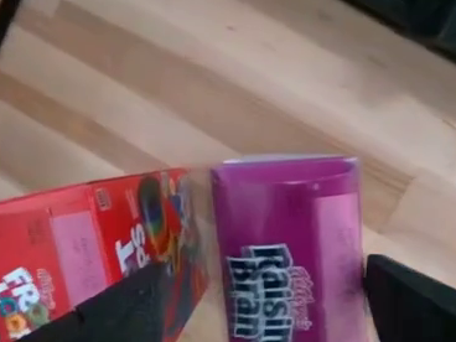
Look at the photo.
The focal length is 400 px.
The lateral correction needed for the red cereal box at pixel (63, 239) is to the left.
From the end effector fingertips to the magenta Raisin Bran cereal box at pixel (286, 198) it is 0.02 metres.
